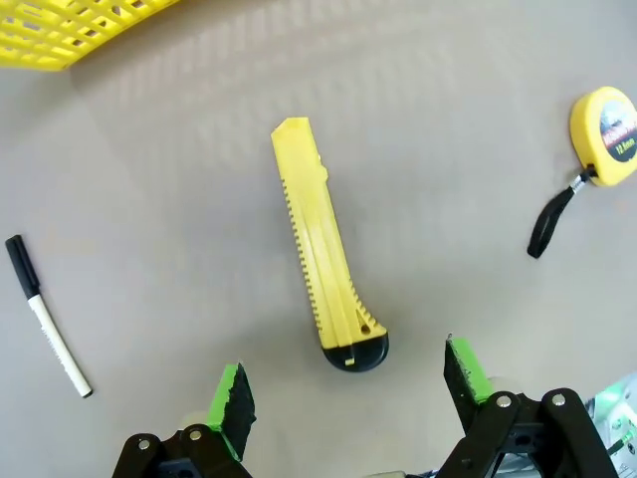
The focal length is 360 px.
**Measure the point at (393, 145) to the yellow-and-black utility knife seen at (324, 253), straight line. No need to be exact.**
7 cm.

**Distance, the point at (414, 133) to the point at (236, 28)? No need to be exact.**
12 cm.

**Please determine how far apart the point at (484, 418) and the point at (547, 63) are. No need to be exact.**
21 cm.

